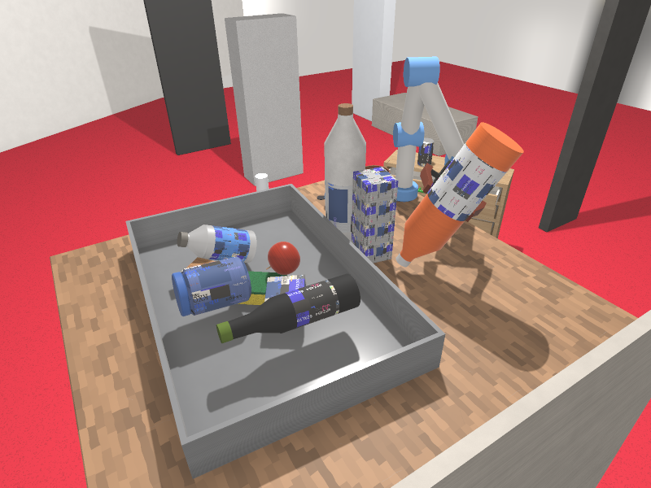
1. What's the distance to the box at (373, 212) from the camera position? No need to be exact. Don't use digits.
Eight hundred eighty-seven millimetres
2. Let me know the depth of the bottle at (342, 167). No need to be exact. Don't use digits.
Nine hundred five millimetres
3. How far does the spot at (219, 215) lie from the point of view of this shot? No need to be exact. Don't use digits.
One thousand sixty-seven millimetres
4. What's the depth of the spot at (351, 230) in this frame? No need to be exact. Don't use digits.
Nine hundred ninety-one millimetres
